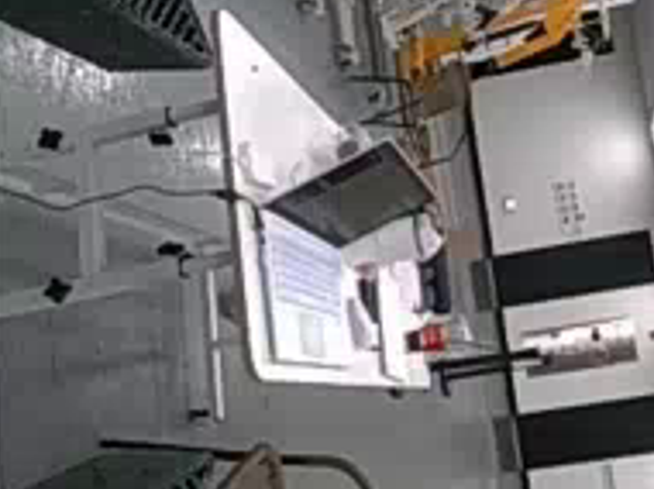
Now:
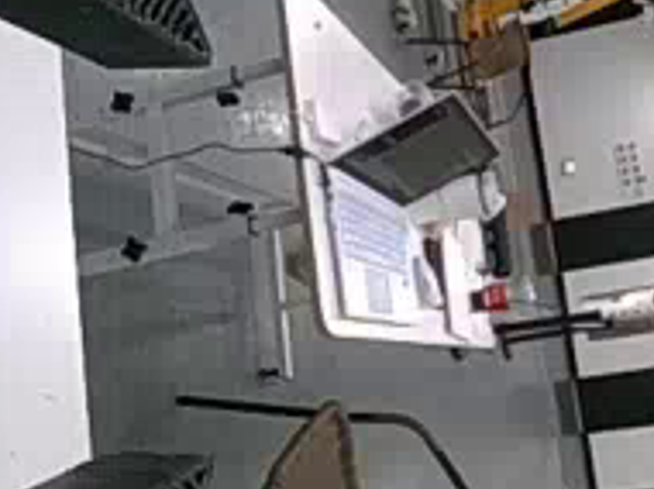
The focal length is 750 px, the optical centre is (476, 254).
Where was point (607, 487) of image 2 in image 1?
out of view
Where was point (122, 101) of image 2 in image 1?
[50, 139]
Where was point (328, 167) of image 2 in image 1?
[262, 209]
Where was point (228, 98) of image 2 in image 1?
[162, 138]
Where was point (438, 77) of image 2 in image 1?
[380, 114]
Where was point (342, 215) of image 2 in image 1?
[275, 257]
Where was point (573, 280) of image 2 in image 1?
[512, 317]
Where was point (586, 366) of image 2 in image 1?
[525, 403]
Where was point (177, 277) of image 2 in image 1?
[103, 318]
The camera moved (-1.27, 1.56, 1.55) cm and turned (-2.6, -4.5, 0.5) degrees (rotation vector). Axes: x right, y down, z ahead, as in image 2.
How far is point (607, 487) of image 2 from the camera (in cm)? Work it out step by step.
Same point in image 1: out of view, so can't triangulate
Depth by eye ≈ 906.2 cm
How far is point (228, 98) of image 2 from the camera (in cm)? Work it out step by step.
Same point in image 1: (162, 138)
Lens distortion: small
Corrected for the turn = (162, 138) rotated by (2.6, 4.5, -0.5) degrees = (226, 109)
Shift in y = 109 − 98 = 11 px
Pixels from centre = 109 − 254 = -145 px
Depth = (focal length × move down − pixels from centre × move ahead) ÷ shift = (750 × 1.56 − (-145) × 1.55) ÷ 11 = (1170 − (-224.75)) ÷ 11 = 1394.75 ÷ 11 = 126.8 cm
